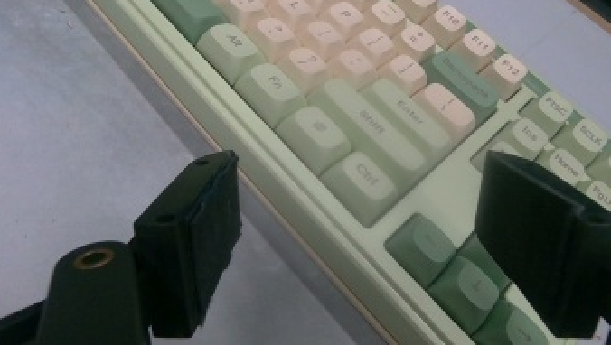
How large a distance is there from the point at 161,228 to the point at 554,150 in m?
0.16

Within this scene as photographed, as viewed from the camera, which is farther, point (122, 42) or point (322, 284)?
point (122, 42)

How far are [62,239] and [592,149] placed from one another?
0.664ft

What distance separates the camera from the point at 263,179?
0.448ft

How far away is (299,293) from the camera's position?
132mm

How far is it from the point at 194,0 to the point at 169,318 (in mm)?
125

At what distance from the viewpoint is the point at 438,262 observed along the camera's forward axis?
0.390 ft

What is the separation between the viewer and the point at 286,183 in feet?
0.43

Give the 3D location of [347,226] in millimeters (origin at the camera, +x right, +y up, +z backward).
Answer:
(14, -17, -126)

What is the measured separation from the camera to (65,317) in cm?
5.7

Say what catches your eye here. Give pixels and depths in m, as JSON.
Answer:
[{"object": "Ctrl key", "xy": [362, 183], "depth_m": 0.128}, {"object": "green arrow keys", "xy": [465, 289], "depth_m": 0.116}]

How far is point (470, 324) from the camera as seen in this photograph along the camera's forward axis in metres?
0.12

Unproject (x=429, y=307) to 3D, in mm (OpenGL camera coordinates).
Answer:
(37, -41, -117)

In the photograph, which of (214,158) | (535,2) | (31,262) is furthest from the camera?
(535,2)

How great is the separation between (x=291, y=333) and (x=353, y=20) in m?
0.13

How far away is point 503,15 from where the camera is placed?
0.972ft

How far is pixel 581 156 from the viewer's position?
164 millimetres

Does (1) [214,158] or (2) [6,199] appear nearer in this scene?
(1) [214,158]
